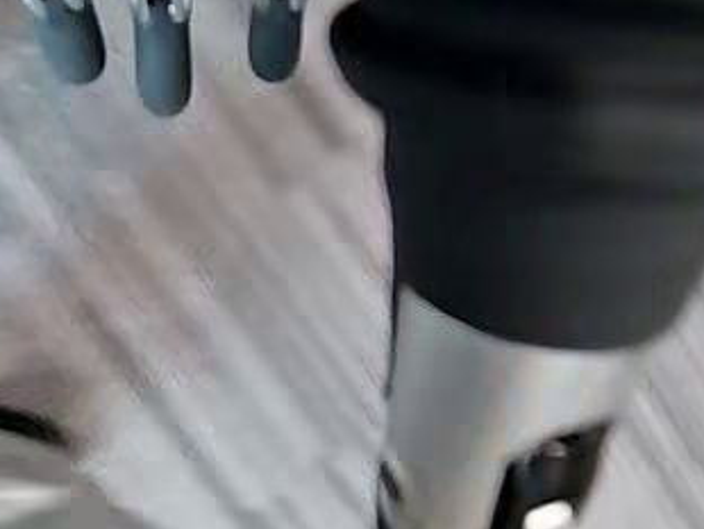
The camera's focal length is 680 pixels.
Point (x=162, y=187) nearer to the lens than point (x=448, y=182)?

no

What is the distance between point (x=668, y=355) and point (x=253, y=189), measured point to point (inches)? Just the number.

20.5

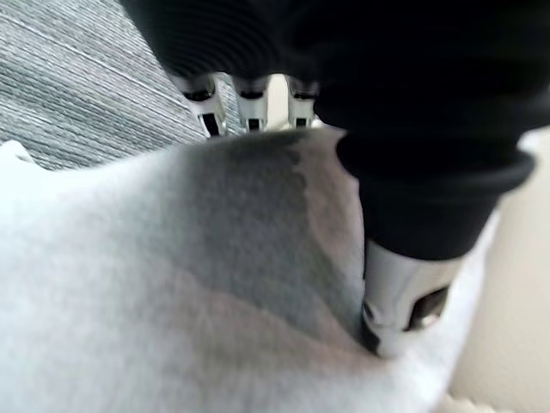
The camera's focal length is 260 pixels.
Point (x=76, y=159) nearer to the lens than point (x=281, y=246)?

no

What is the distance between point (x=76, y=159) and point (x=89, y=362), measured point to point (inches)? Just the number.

10.4

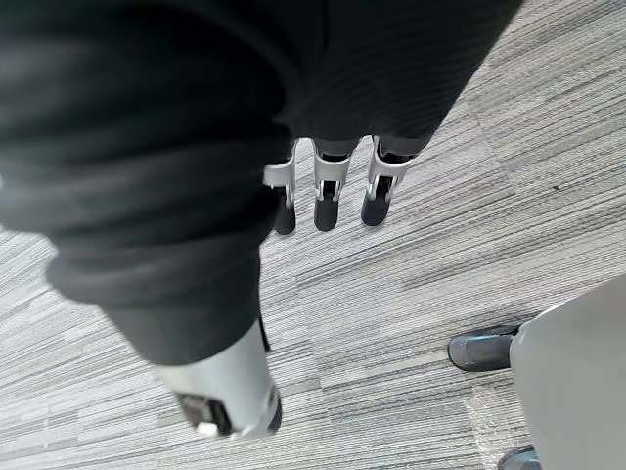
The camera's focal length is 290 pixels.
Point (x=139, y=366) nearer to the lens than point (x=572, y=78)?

no

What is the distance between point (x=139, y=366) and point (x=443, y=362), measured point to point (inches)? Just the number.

29.0

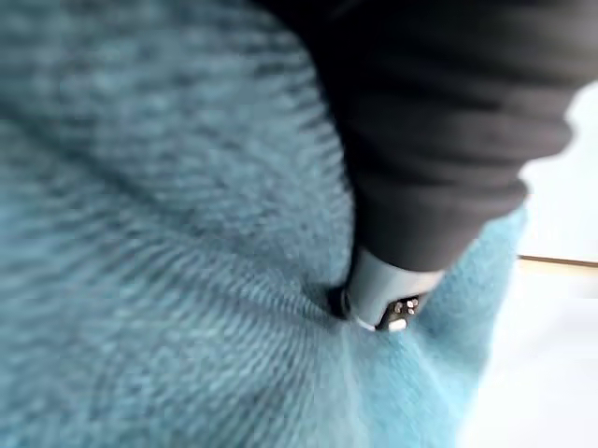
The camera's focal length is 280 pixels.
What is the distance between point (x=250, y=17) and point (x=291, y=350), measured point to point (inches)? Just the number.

2.5

